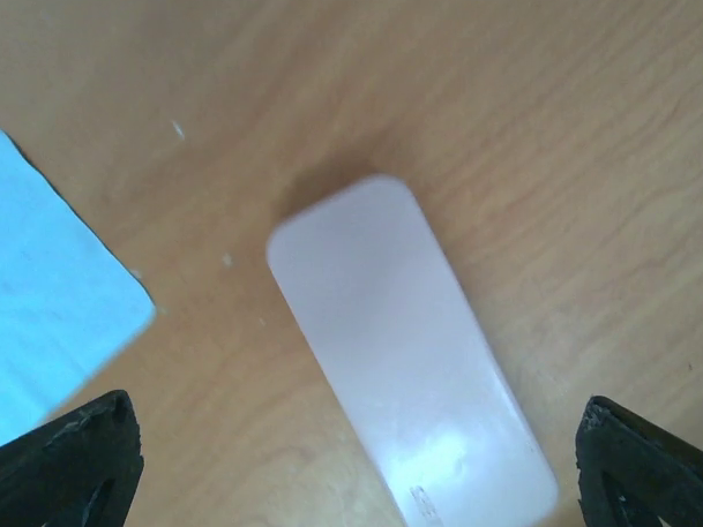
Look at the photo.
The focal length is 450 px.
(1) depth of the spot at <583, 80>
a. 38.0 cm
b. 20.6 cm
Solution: b.
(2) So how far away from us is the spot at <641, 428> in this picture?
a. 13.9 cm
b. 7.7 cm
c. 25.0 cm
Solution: b.
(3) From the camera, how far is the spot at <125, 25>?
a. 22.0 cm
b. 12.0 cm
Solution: a.
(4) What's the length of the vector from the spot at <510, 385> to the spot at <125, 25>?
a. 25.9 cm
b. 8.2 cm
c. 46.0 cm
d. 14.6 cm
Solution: a.
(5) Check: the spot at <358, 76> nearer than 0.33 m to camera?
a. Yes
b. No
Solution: a.
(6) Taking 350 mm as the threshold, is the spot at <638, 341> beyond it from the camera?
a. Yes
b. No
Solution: b.
